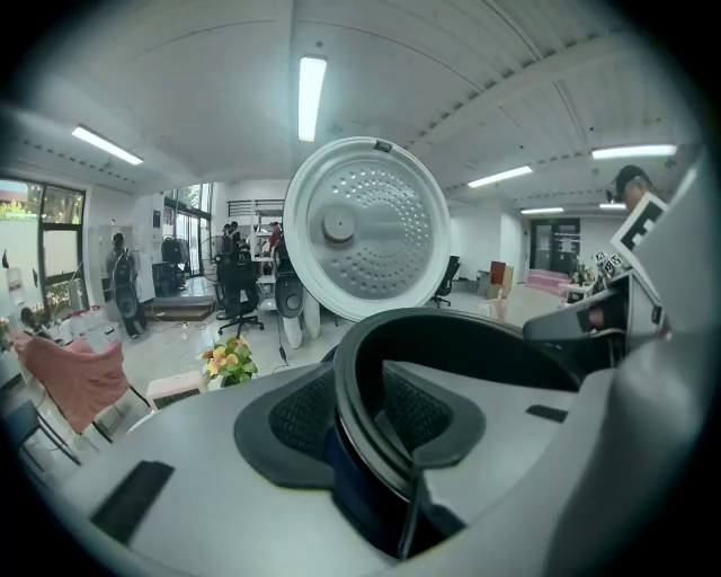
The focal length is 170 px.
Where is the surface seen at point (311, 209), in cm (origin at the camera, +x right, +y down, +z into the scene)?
(-5.6, -9.0, 19.4)

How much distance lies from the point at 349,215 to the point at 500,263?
17.662ft

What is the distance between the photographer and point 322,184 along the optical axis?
0.20 meters

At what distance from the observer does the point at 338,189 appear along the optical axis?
20.6cm

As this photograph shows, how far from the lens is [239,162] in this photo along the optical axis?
7.545 ft

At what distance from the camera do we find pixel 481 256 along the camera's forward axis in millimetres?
4320

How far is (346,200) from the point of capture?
212 millimetres

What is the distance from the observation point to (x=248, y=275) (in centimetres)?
203.2

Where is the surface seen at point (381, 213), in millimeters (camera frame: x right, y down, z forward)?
(34, -101, 235)

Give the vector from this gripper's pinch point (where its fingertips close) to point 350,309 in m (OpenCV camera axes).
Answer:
(-0.017, -0.019, 0.109)

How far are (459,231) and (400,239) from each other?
5.59 metres

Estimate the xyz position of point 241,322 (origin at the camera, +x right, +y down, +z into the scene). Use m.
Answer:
(-1.689, 0.585, 2.159)

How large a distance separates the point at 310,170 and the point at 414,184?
167 mm

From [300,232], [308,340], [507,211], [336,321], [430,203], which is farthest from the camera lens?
[507,211]

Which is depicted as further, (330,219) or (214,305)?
(214,305)

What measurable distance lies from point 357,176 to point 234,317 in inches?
112.58

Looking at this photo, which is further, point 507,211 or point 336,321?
point 507,211

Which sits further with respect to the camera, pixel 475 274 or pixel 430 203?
pixel 475 274

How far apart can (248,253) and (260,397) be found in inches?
96.20

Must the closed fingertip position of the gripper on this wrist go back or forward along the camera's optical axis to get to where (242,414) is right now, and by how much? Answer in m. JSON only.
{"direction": "back", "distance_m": 0.060}

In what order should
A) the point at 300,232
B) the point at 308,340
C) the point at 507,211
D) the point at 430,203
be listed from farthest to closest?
the point at 507,211, the point at 308,340, the point at 430,203, the point at 300,232

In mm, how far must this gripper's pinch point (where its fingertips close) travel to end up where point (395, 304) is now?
151

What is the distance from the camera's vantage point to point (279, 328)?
7.645ft

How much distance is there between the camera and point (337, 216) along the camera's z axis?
0.20 m

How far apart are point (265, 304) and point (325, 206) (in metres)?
3.12

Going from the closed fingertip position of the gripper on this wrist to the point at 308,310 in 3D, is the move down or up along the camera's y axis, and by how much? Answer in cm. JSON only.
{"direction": "down", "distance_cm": 29.2}

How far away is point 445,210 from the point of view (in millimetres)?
266
